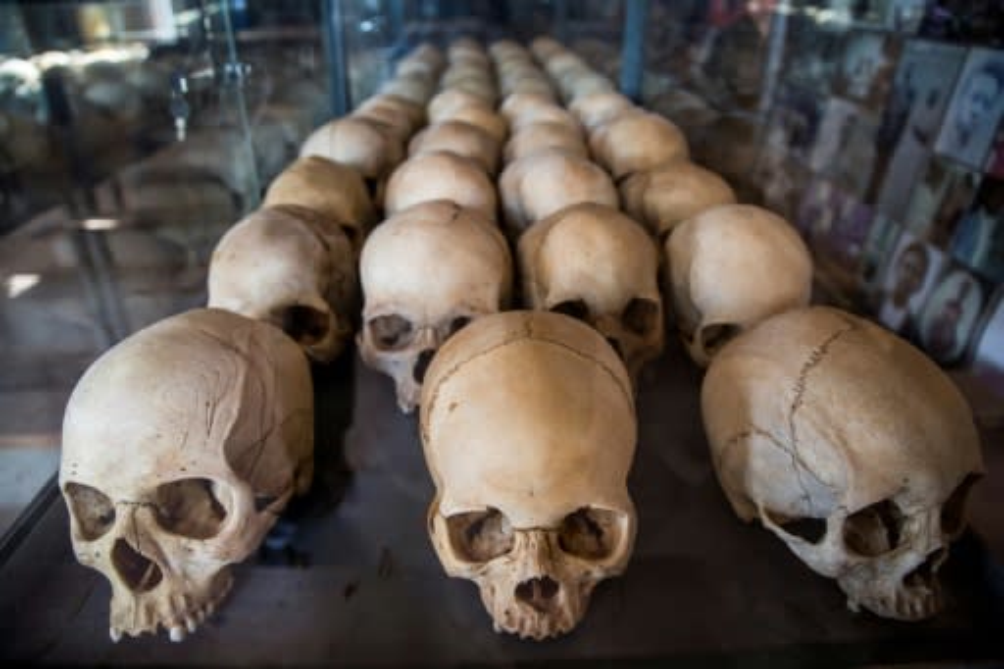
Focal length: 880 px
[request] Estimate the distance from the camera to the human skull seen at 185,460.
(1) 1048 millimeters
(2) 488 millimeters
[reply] (2)
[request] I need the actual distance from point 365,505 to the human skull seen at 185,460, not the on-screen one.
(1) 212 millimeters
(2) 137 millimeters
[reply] (2)
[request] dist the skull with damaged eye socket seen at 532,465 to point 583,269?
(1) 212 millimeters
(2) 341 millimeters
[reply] (1)
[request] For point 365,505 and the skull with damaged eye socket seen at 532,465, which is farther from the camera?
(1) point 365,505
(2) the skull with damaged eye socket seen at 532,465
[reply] (1)
